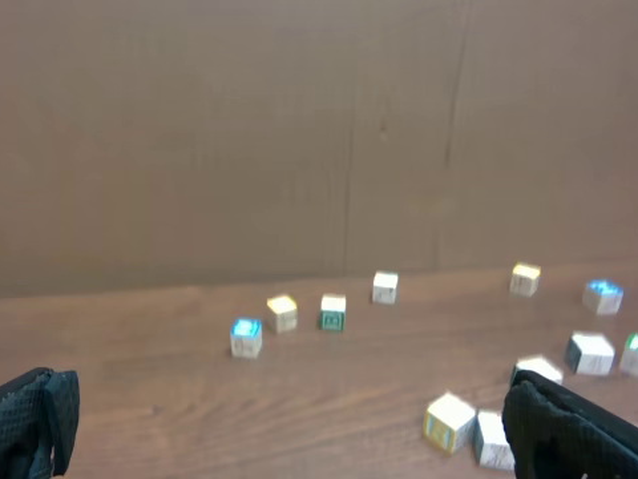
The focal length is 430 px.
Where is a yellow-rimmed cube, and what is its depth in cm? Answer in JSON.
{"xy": [282, 305], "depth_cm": 54.0}
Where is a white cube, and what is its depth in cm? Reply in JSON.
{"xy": [589, 353], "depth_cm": 44.4}
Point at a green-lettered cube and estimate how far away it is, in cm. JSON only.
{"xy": [332, 306], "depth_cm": 53.6}
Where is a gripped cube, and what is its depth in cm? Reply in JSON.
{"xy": [451, 414], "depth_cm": 37.0}
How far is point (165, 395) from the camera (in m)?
0.44
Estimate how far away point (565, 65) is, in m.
0.58
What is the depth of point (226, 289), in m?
0.65
